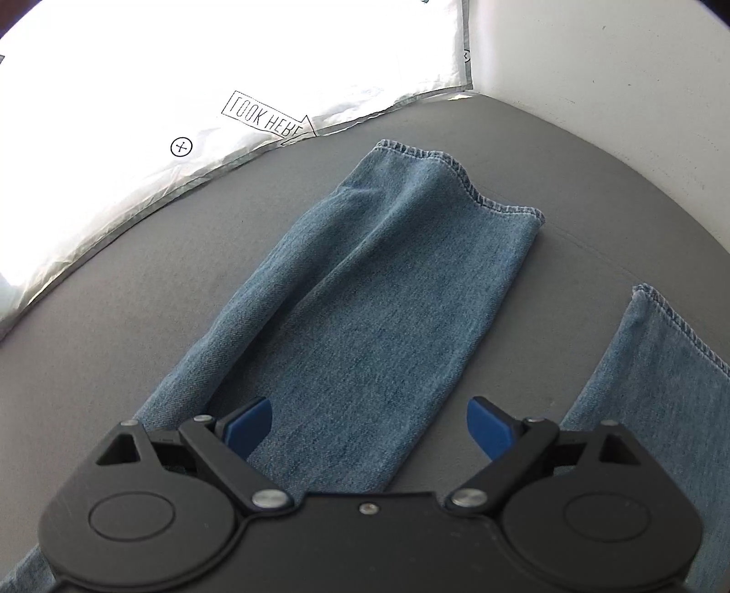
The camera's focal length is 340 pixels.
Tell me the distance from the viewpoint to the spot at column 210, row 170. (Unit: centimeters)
38.2 centimeters from the camera.
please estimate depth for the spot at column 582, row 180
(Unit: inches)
Close to 13.6 inches.
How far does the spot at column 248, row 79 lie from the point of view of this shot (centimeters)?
Depth: 34.7 centimeters.
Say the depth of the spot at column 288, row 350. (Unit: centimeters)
It's about 22.9 centimeters away.
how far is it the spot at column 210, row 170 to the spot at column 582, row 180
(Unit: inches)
My estimate is 18.8 inches.
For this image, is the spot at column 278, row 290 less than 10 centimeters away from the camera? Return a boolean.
false
